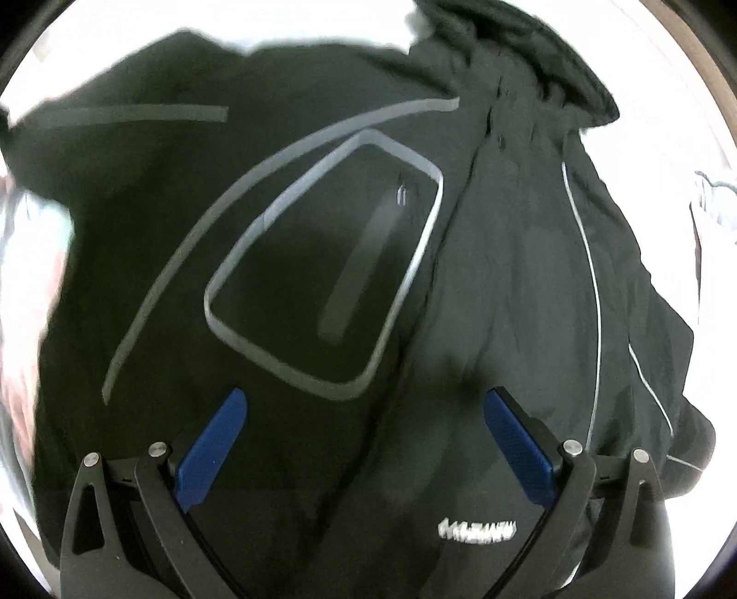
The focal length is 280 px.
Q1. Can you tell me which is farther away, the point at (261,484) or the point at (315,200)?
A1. the point at (315,200)

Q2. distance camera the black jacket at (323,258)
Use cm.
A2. 17.7 cm, roughly.

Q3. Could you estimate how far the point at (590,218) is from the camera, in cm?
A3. 22.4 cm or so.

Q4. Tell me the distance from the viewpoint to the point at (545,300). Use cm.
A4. It's about 20.1 cm away.

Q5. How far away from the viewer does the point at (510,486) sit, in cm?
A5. I'd say 17.0 cm.

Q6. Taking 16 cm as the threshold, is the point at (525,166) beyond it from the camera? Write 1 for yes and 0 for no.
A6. 1

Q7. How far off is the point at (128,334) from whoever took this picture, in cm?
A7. About 14.1 cm from the camera.

